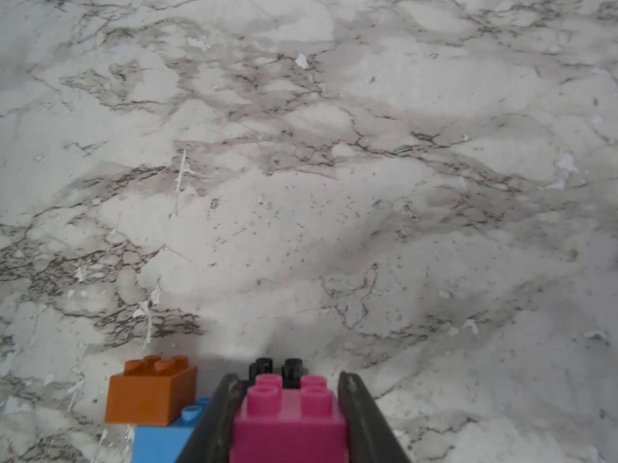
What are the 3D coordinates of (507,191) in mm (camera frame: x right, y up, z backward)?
(119, 22, -183)

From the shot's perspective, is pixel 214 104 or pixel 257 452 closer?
pixel 257 452

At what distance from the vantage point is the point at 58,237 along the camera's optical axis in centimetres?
17.7

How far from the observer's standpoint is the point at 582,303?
167 millimetres

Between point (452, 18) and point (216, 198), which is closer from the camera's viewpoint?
point (216, 198)

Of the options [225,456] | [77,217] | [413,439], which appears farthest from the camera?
[77,217]

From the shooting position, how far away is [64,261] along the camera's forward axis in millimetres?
173

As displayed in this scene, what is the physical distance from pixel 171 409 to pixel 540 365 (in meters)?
0.188

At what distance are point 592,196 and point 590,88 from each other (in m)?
0.070

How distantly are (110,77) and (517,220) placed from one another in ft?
0.975

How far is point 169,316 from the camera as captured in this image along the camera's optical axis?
0.539 feet

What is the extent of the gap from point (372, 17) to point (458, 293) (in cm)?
19.2

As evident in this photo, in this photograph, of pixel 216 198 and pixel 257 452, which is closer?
pixel 257 452

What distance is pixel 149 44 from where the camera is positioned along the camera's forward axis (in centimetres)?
21.5

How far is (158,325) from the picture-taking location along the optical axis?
163mm

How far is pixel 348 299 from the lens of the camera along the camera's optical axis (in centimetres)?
16.7

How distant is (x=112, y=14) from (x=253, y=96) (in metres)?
0.149

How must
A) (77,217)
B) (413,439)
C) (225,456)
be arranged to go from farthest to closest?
(77,217) → (413,439) → (225,456)

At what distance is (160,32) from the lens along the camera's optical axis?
21.8 centimetres

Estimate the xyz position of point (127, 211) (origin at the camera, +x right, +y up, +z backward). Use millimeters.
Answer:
(-123, 12, -181)

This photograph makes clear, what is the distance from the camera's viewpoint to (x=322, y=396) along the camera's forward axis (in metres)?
0.080

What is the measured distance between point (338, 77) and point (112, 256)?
19.1cm

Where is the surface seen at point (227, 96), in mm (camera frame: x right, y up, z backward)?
(-60, 91, -202)
